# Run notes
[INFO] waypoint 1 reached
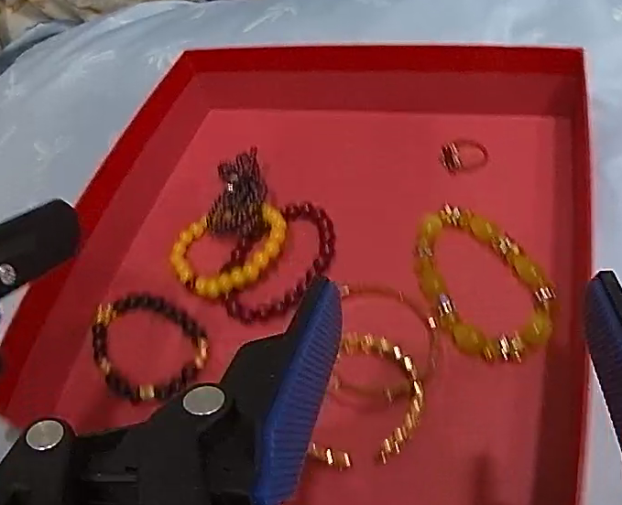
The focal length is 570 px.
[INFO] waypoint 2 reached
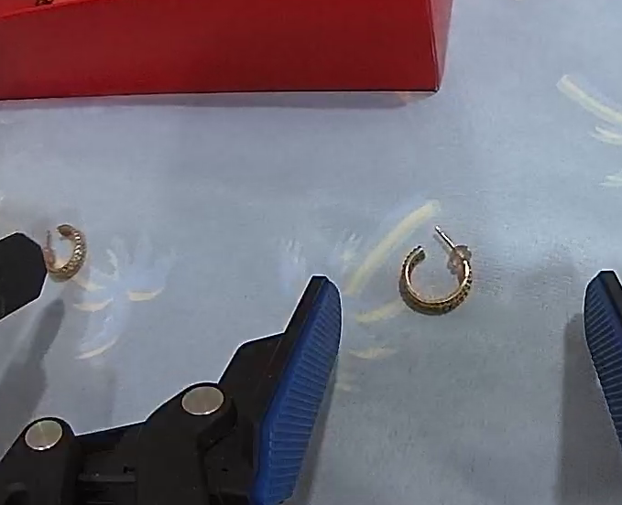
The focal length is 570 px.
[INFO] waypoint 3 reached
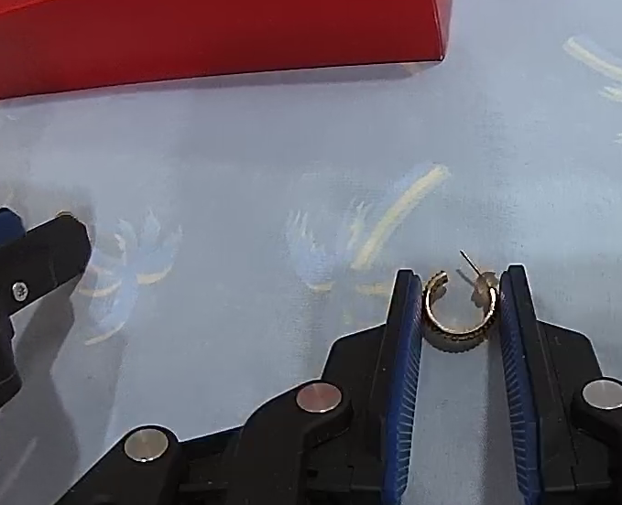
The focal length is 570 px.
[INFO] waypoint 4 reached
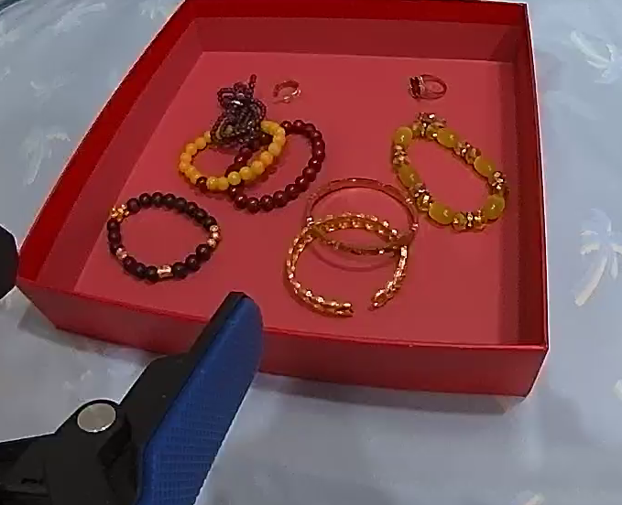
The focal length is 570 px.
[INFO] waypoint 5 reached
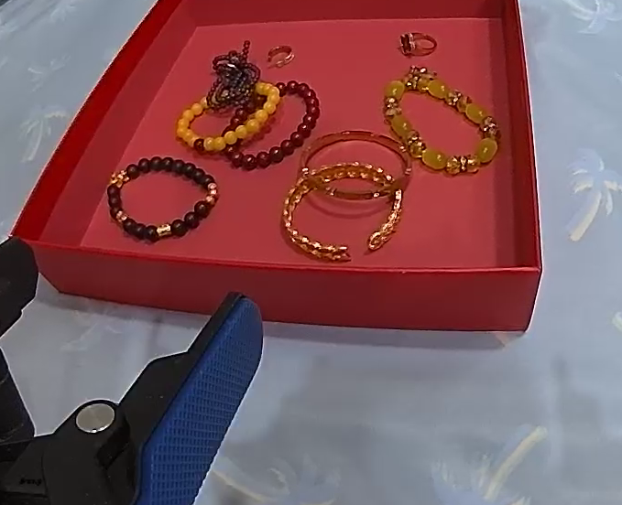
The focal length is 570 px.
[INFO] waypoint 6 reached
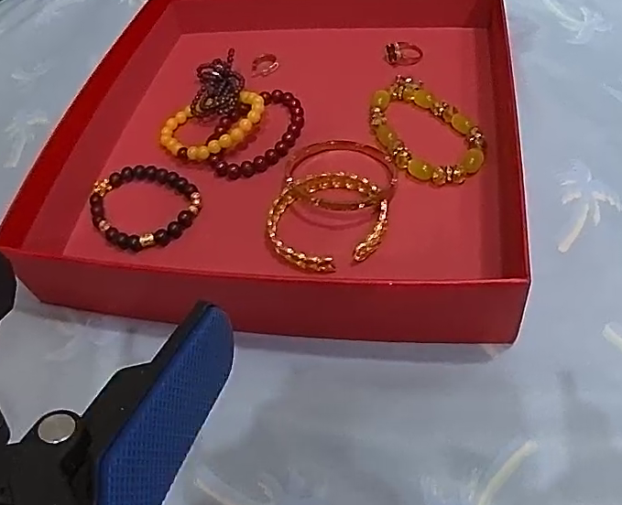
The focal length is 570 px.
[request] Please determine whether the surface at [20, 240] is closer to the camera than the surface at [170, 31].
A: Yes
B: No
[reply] A: Yes
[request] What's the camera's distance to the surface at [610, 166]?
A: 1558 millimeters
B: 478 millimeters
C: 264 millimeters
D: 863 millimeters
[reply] C: 264 millimeters
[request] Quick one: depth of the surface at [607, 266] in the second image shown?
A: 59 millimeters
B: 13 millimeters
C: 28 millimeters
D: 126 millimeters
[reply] D: 126 millimeters
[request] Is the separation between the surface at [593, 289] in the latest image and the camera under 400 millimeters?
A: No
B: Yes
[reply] B: Yes
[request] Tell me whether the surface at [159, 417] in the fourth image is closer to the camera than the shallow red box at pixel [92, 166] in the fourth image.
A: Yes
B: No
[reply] A: Yes
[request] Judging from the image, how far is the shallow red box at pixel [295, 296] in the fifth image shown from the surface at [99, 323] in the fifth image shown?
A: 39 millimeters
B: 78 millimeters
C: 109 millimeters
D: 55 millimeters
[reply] C: 109 millimeters
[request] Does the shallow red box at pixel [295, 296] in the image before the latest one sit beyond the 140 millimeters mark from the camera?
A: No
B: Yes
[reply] B: Yes
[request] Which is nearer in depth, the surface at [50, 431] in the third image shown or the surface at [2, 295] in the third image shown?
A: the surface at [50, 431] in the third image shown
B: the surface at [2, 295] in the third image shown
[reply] B: the surface at [2, 295] in the third image shown
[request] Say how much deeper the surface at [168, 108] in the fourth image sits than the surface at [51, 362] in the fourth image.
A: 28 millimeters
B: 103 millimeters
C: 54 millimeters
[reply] B: 103 millimeters
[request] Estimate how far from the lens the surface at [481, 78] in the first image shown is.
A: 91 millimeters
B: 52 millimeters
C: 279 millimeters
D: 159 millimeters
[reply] C: 279 millimeters
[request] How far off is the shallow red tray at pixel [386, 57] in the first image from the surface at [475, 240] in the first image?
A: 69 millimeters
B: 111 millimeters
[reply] B: 111 millimeters
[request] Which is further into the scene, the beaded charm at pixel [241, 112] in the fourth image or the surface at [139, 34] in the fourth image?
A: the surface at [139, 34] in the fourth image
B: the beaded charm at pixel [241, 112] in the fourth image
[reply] A: the surface at [139, 34] in the fourth image
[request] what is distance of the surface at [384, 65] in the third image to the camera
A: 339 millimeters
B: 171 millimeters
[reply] B: 171 millimeters
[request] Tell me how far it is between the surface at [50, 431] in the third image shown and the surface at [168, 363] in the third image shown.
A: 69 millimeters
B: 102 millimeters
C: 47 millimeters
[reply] C: 47 millimeters
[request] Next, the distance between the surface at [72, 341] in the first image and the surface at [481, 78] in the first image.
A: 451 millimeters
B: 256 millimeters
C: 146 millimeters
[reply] B: 256 millimeters
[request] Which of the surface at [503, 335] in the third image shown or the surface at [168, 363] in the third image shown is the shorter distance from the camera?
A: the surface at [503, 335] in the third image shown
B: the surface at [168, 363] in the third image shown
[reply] A: the surface at [503, 335] in the third image shown
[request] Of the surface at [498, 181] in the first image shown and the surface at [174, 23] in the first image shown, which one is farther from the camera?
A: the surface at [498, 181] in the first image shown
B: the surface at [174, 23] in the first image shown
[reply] B: the surface at [174, 23] in the first image shown
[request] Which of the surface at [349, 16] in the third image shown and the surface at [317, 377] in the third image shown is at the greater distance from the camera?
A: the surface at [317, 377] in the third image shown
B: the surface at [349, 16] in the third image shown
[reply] B: the surface at [349, 16] in the third image shown
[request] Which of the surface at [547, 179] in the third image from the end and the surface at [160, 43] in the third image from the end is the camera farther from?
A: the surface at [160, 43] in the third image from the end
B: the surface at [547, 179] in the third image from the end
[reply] A: the surface at [160, 43] in the third image from the end
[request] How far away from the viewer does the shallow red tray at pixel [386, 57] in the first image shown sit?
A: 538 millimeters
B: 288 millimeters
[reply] B: 288 millimeters
